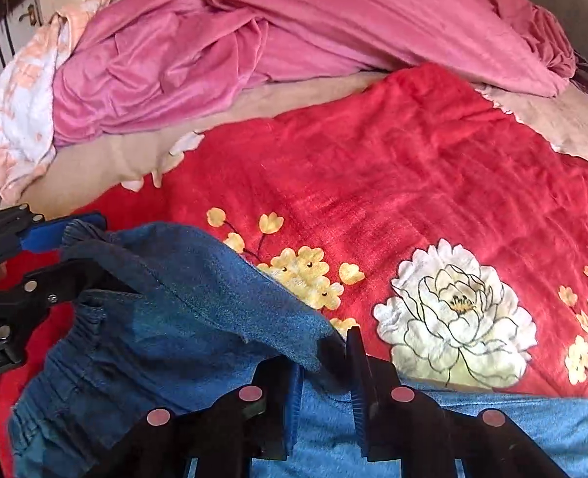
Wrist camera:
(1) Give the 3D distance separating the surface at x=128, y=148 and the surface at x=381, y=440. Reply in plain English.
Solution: In the real scene, the surface at x=128, y=148 and the surface at x=381, y=440 are separated by 41.1 centimetres, point to point.
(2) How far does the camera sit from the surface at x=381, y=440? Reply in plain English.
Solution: Seen from the camera, the surface at x=381, y=440 lies at a depth of 6.1 centimetres.
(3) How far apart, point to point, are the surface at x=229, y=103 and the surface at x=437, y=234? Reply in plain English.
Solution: The segment joining the surface at x=229, y=103 and the surface at x=437, y=234 has a length of 31.7 centimetres.
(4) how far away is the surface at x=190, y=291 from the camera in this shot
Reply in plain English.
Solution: Measured from the camera, the surface at x=190, y=291 is 10.9 centimetres away.
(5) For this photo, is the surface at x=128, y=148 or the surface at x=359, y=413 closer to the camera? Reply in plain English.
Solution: Between the surface at x=359, y=413 and the surface at x=128, y=148, the nearer to the camera turns out to be the surface at x=359, y=413.
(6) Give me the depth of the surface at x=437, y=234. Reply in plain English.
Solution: From the lens, the surface at x=437, y=234 is about 19.9 centimetres away.
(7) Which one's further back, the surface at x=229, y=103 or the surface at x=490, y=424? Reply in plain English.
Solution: Of the surface at x=229, y=103 and the surface at x=490, y=424, the one sitting further away is the surface at x=229, y=103.
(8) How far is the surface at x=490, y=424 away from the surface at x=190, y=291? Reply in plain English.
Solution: The surface at x=490, y=424 and the surface at x=190, y=291 are 10.9 centimetres apart.
